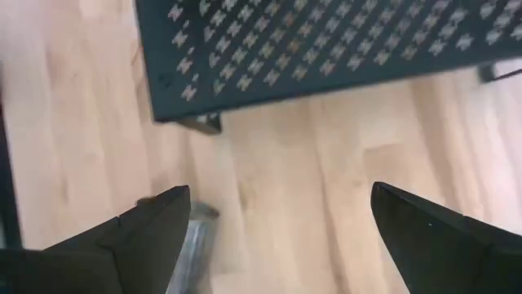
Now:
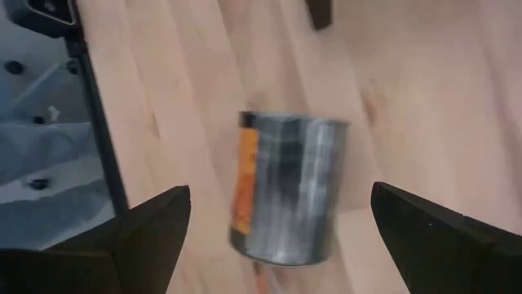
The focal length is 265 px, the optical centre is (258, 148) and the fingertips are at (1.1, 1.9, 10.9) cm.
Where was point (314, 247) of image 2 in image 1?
out of view
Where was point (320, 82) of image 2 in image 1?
[210, 172]
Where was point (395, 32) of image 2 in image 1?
[266, 145]
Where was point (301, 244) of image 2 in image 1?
out of view
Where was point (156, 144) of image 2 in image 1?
[63, 206]
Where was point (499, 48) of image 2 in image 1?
[326, 166]
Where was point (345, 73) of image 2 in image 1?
[228, 169]
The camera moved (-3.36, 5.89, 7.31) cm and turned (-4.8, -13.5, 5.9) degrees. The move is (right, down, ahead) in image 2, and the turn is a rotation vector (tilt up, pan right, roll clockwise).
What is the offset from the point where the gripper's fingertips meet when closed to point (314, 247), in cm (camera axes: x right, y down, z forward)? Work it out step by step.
In image 1: out of view, so can't triangulate
Depth by eye ≈ 15.3 cm
Right of the camera = (x − centre x) × depth ÷ focal length = (314 − 258) × 15.3 ÷ 265 = 3.2 cm
Down from the camera = (y − centre y) × depth ÷ focal length = (247 − 148) × 15.3 ÷ 265 = 5.7 cm
From the fingertips = (right, down, depth) − fingertips = (3.2, 5.7, 15.3) − (1.1, 1.9, 10.9) = (2.1, 3.8, 4.4) cm
Between the fingers? no
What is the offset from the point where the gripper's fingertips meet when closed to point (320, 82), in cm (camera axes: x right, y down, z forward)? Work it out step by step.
In image 1: (210, 172)
Lens distortion: small
With the camera's turn undone = (210, 172) rotated by (4.8, 13.5, -5.9) degrees = (274, 151)
Shift in y = 151 − 82 = 69 px
Pixels from centre = 151 − 148 = 3 px
Depth = (focal length × move down − pixels from centre × move ahead) ÷ shift = (265 × 5.89 − 3 × 7.31) ÷ 69 = (1560.85 − 21.93) ÷ 69 = 1538.92 ÷ 69 = 22.3 cm
Right of the camera = (x − centre x) × depth ÷ focal length = (320 − 258) × 22.3 ÷ 265 = 5.2 cm
Down from the camera = (y − centre y) × depth ÷ focal length = (82 − 148) × 22.3 ÷ 265 = -5.6 cm
From the fingertips = (right, down, depth) − fingertips = (5.2, -5.6, 22.3) − (1.1, 1.9, 10.9) = (4.1, -7.5, 11.4) cm
Between the fingers? no
